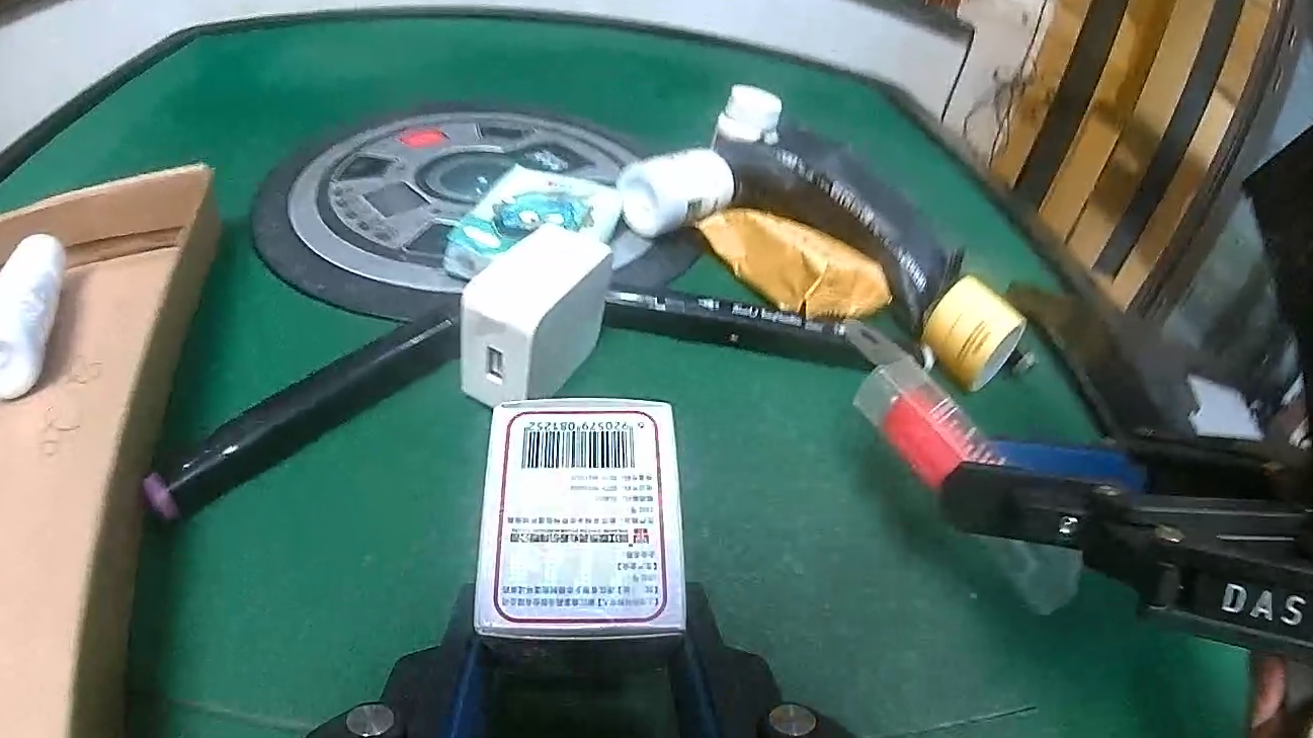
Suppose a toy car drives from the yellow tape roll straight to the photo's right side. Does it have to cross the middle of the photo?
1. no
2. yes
1
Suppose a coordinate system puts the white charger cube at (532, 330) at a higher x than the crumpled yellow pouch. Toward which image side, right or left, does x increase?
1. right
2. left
2
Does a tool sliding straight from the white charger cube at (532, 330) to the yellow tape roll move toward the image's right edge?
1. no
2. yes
2
